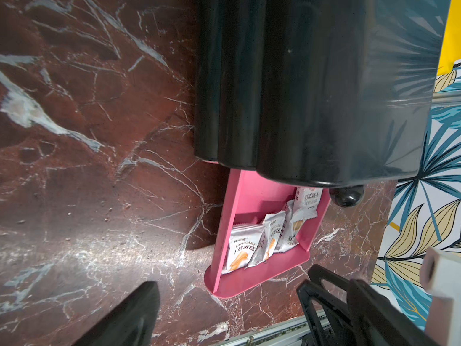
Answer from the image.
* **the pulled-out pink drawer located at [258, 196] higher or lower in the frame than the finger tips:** higher
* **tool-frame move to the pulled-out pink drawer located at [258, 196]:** 0.7 cm right, 4.5 cm down, 14.8 cm forward
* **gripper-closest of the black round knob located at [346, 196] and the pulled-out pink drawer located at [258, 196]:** black round knob
